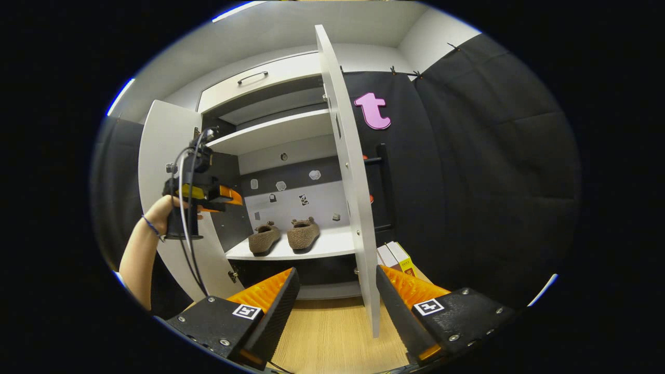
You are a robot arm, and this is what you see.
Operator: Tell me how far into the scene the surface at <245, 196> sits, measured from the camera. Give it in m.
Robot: 0.729 meters.
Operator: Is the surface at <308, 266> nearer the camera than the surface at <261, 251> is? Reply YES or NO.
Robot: NO.
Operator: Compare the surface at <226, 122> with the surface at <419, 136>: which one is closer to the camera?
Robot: The surface at <226, 122>.
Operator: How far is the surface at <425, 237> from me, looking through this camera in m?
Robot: 0.828 meters.
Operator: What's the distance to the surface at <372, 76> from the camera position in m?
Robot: 0.778 meters.
